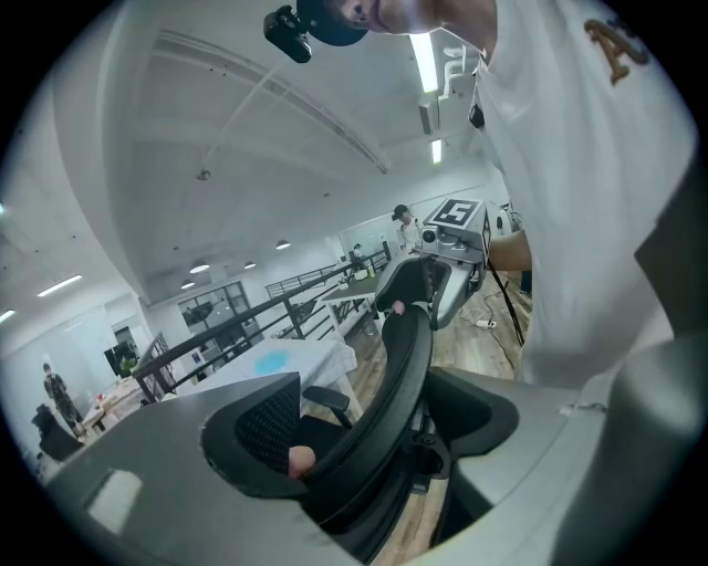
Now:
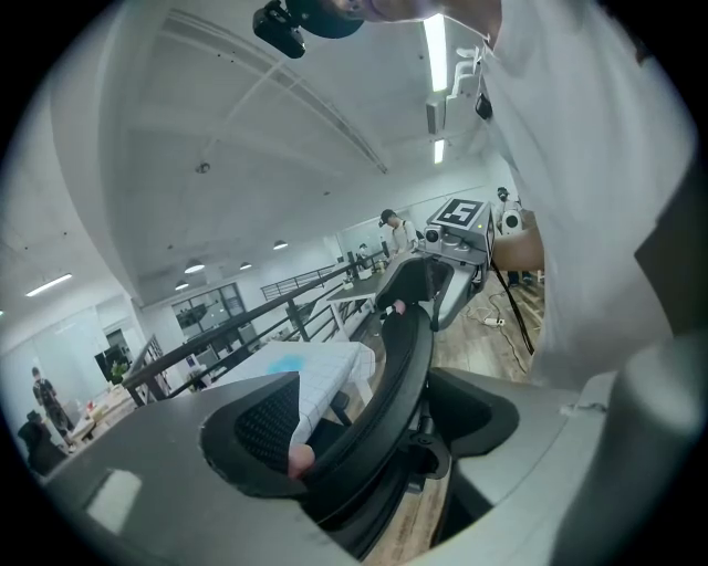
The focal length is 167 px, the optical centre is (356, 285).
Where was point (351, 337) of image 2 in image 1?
[345, 336]
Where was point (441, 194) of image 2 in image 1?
[440, 194]
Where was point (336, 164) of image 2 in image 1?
[335, 165]
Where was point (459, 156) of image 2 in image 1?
[458, 155]
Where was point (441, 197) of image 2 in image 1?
[439, 197]
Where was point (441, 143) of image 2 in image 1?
[439, 143]
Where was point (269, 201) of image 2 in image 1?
[271, 203]
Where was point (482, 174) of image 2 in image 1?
[482, 173]
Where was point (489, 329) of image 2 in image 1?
[480, 331]
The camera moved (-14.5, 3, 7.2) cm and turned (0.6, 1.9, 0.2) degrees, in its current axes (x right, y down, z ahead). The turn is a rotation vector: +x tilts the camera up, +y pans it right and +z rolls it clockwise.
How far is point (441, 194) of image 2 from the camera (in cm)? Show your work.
Match in image 1: (440, 194)
Lens distortion: too large to triangulate
Depth by eye: about 396.8 cm
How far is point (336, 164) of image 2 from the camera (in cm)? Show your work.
Match in image 1: (335, 165)
Lens distortion: too large to triangulate
Depth by eye: about 326.6 cm
